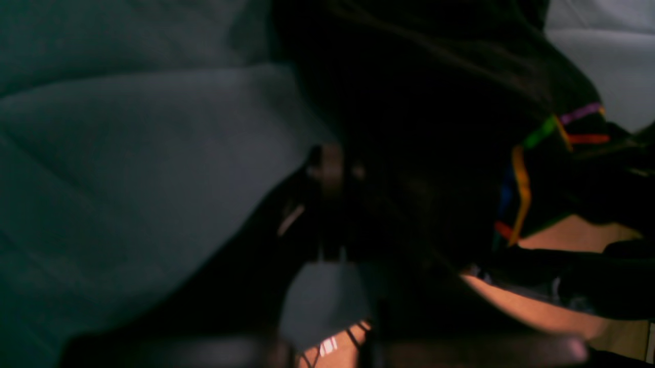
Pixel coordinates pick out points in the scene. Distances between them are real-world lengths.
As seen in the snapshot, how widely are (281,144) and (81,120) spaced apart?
9.9 centimetres

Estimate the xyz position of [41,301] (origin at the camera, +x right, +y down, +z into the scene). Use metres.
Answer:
(-0.138, 0.054, 0.128)

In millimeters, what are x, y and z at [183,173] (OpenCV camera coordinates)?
(-80, -8, 149)

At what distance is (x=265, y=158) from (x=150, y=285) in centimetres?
9.0

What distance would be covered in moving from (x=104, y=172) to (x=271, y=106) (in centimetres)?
9.2

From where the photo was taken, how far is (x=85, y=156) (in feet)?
0.445

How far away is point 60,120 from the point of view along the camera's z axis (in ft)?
0.436

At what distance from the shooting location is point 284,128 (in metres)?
0.168

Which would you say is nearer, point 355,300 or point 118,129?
point 118,129

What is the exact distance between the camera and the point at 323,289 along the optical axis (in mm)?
172

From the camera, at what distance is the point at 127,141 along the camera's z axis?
0.142 meters

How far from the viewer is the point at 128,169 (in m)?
0.141

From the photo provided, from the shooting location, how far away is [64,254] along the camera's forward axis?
0.132m

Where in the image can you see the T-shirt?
[435,127]

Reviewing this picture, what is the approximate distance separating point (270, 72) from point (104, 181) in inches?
4.14

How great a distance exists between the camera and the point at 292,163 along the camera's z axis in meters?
0.169

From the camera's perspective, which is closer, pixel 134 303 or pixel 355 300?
pixel 134 303
